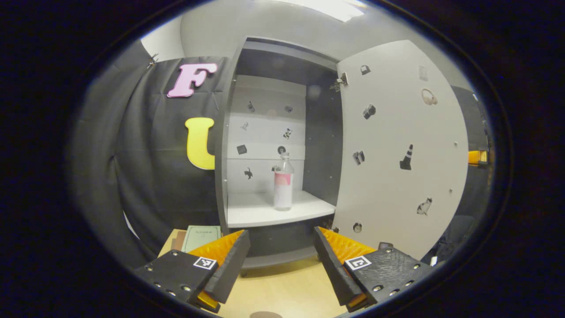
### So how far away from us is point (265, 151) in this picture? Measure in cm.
62.4 cm

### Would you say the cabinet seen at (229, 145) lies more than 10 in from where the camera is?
Yes

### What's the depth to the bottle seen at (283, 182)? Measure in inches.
16.8 in

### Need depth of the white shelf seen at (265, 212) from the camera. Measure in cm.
42.0 cm

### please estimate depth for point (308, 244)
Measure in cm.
49.0 cm

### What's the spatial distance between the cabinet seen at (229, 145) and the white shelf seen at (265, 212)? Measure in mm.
341 mm

